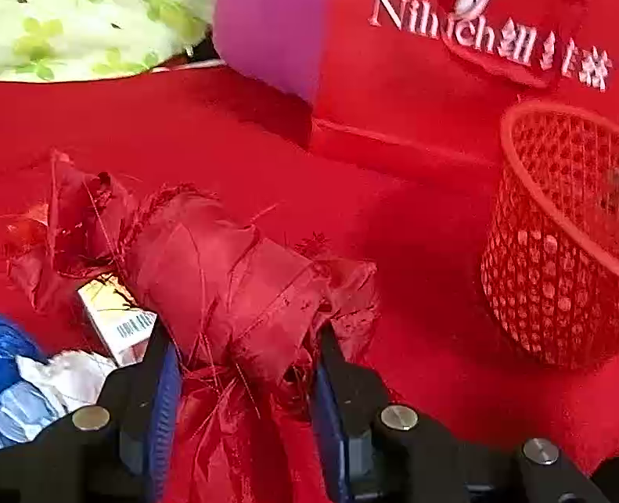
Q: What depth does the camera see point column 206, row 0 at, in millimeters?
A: 839
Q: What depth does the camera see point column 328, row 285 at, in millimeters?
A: 113
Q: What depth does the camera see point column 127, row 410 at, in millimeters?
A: 81
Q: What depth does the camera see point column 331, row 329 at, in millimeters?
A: 107
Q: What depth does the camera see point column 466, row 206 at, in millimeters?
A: 499
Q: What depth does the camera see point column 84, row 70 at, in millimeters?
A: 736
